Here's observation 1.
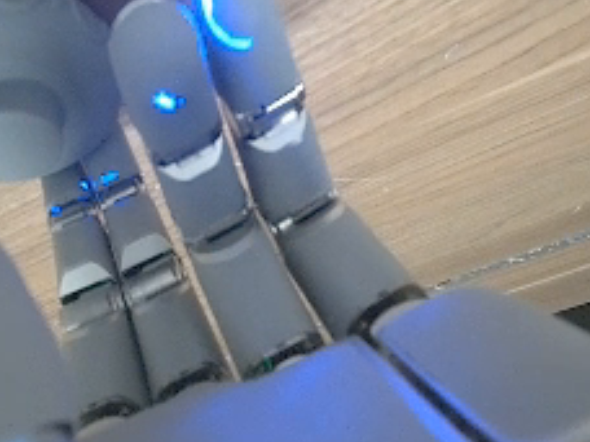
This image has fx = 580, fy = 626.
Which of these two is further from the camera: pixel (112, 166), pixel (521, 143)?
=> pixel (521, 143)
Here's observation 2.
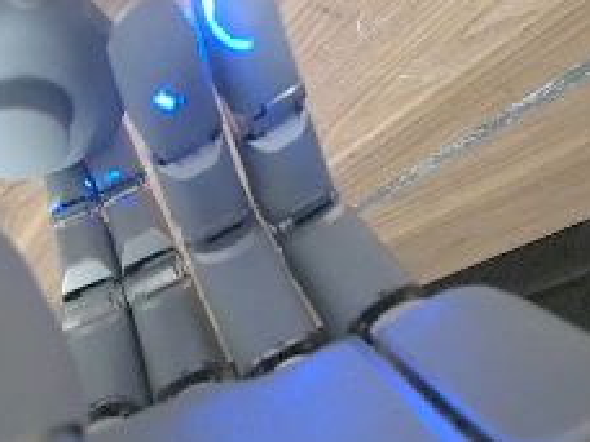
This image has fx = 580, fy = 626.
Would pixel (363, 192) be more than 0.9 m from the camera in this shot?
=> No.
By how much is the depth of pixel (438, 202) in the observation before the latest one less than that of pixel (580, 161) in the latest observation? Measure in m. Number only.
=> 0.201
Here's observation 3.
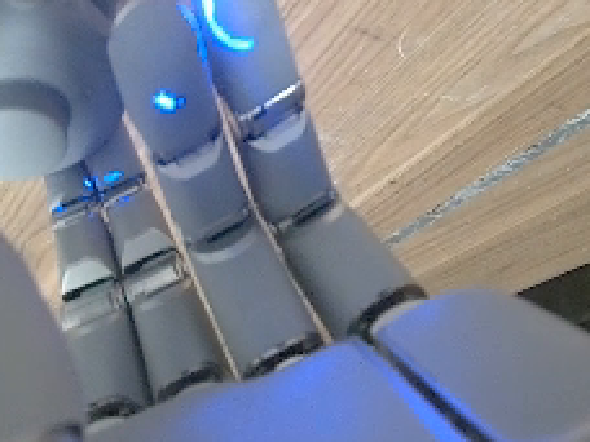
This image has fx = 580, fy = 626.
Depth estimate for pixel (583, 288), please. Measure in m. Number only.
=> 0.656
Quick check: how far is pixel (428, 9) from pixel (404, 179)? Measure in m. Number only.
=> 0.149
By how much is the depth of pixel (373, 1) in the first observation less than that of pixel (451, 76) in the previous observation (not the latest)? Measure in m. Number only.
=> 0.205
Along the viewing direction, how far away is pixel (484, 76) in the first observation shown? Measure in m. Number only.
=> 0.234
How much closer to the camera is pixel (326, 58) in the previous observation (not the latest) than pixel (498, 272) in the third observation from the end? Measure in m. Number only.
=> 0.134
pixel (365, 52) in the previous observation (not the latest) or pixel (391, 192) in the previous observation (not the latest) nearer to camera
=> pixel (365, 52) in the previous observation (not the latest)
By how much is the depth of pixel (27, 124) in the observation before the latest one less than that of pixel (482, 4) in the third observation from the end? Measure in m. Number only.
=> 0.073
